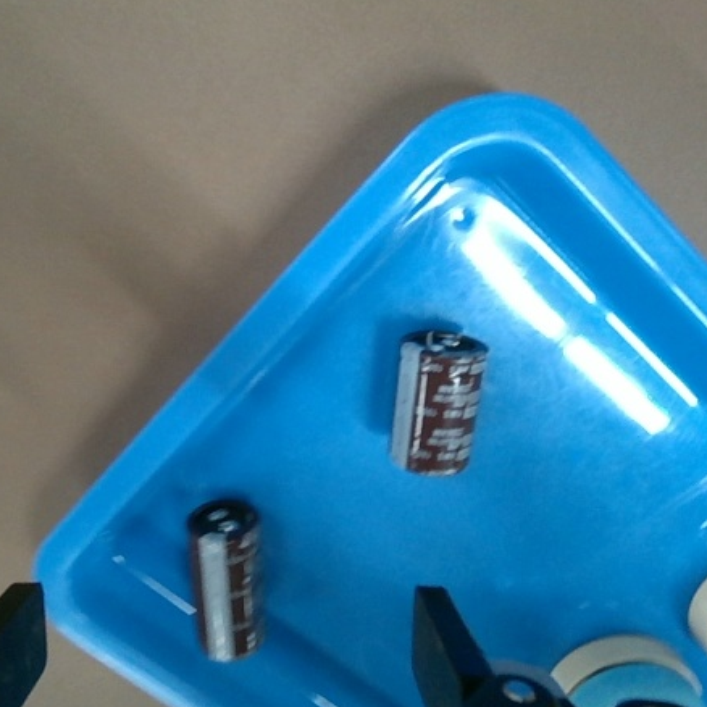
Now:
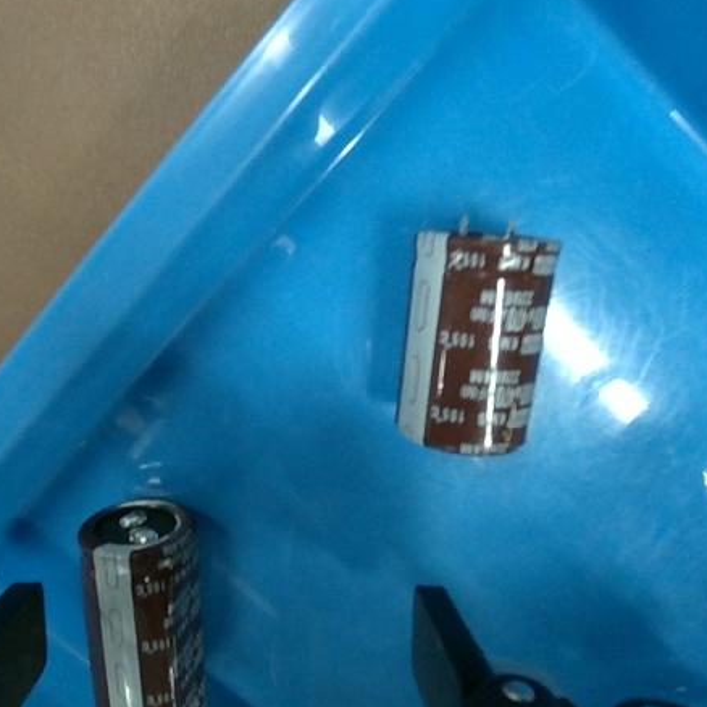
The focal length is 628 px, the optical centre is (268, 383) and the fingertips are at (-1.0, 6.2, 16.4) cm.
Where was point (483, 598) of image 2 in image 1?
[443, 557]
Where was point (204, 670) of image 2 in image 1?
[263, 607]
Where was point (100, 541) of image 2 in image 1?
[204, 531]
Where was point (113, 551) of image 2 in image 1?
[213, 538]
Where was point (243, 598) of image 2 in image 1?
[288, 560]
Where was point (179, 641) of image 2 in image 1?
[252, 591]
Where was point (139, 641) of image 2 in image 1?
[229, 592]
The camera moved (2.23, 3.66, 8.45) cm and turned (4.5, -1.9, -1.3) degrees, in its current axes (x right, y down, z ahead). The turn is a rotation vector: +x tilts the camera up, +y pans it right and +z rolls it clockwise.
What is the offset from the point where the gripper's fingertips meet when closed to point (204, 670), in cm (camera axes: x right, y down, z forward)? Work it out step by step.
In image 1: (263, 607)
Lens distortion: small
Without the rotation = (263, 607) rotated by (-4.5, 1.9, 1.3) degrees = (278, 664)
Parallax in x = 278 - 204 = 74 px
Pixels from centre = 278 - 268 = 10 px
Depth = (focal length * move right - pixels from centre * move ahead) / parallax = (628 * 2.23 - 10 * 8.45) / 74 = (1400.44 - 84.5) / 74 = 1315.94 / 74 = 17.8 cm
Right of the camera = (x - centre x) * depth / focal length = (204 - 268) * 17.8 / 628 = -1.8 cm
Down from the camera = (y - centre y) * depth / focal length = (670 - 383) * 17.8 / 628 = 8.1 cm
Offset = (right, down, depth) - fingertips = (-1.8, 8.1, 17.8) - (-1.0, 6.2, 16.4) = (-0.8, 1.9, 1.4) cm
Is that point where the fingertips would close? no
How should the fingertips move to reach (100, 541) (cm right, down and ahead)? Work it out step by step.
In image 1: (204, 531)
Lens distortion: small
Without the rotation = (204, 531) rotated by (-4.5, 1.9, 1.3) degrees = (220, 582)
Parallax in x = 220 - 100 = 120 px
Pixels from centre = 220 - 268 = -48 px
Depth = (focal length * move right - pixels from centre * move ahead) / parallax = (628 * 2.23 - (-48) * 8.45) / 120 = (1400.44 - (-405.6)) / 120 = 1806.04 / 120 = 15.1 cm
Right of the camera = (x - centre x) * depth / focal length = (100 - 268) * 15.1 / 628 = -4.0 cm
Down from the camera = (y - centre y) * depth / focal length = (541 - 383) * 15.1 / 628 = 3.8 cm
Offset = (right, down, depth) - fingertips = (-4.0, 3.8, 15.1) - (-1.0, 6.2, 16.4) = (-3.0, -2.4, -1.3) cm
Is that point where the fingertips would close? no
